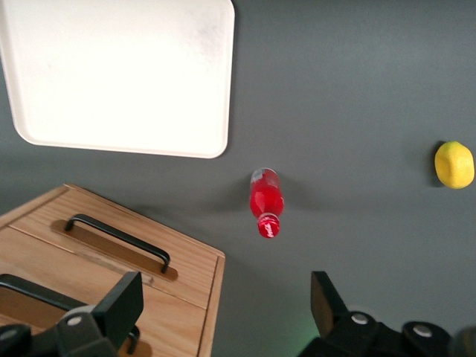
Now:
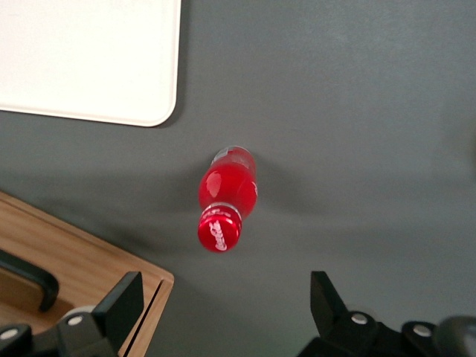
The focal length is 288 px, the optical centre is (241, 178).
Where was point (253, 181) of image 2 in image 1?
[281, 196]
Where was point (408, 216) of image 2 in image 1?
[382, 209]
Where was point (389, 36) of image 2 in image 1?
[365, 95]
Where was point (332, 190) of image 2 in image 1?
[329, 194]
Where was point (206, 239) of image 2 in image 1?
[263, 232]
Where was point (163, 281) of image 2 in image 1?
[219, 257]
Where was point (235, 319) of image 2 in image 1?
[265, 281]
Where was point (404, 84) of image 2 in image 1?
[375, 124]
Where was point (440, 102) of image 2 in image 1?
[400, 135]
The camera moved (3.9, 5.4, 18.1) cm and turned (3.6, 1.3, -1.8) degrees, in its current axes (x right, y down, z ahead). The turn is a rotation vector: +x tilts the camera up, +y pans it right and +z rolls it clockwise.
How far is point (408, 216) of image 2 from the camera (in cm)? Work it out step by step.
In image 1: (382, 209)
Lens distortion: small
With the camera's turn undone = (382, 209) rotated by (-3.6, -1.3, 1.8) degrees = (374, 231)
Disparity in x = 374 - 408 = -34 px
Pixels from centre = 374 - 241 = 133 px
Depth = (focal length * move right - pixels from centre * move ahead) / disparity = (288 * 3.9 - 133 * 18.1) / (-34) = (1123.2 - 2407.3) / (-34) = -1284.1 / (-34) = 37.8 cm
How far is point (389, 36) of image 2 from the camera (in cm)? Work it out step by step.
In image 1: (365, 95)
Lens distortion: small
With the camera's turn undone = (365, 95) rotated by (-3.6, -1.3, 1.8) degrees = (358, 119)
Disparity in y = 119 - 36 = 83 px
Pixels from centre = 119 - 178 = -59 px
Depth = (focal length * move down - pixels from centre * move ahead) / disparity = (288 * 5.4 - (-59) * 18.1) / 83 = (1555.2 - (-1067.9)) / 83 = 2623.1 / 83 = 31.6 cm
